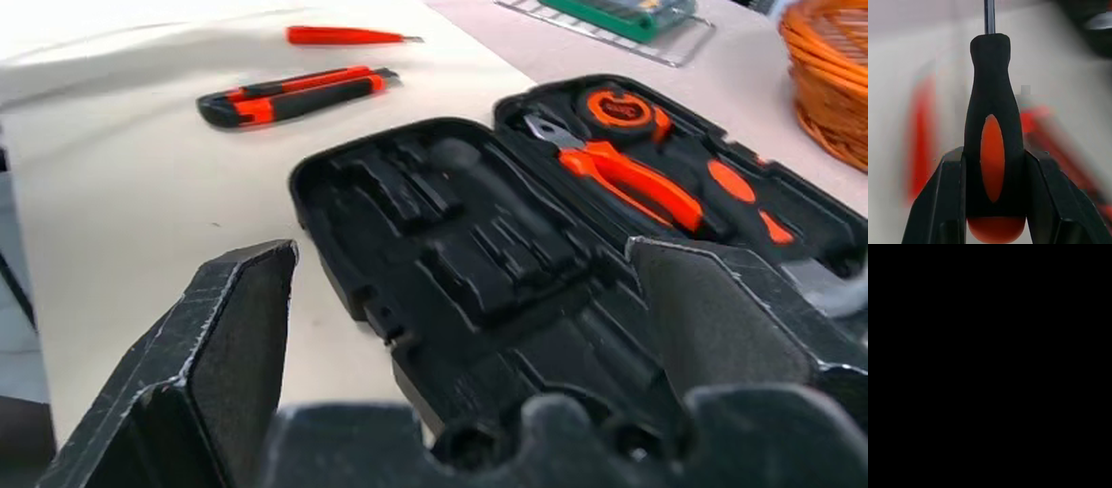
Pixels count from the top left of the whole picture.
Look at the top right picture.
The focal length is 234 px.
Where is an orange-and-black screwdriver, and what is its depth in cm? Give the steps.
Pixel: (992, 147)
Edges: (966, 122), (1020, 121)
Size in the image = √((1020 - 966)² + (122 - 121)²) = 54 px
True size ≈ 1.9 cm
Depth = focal length · true size / size in the image = 234 · 1.9 / 54 = 8.2 cm
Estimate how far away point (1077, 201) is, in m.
0.06
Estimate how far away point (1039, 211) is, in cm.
6.6
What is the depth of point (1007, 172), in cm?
7.7
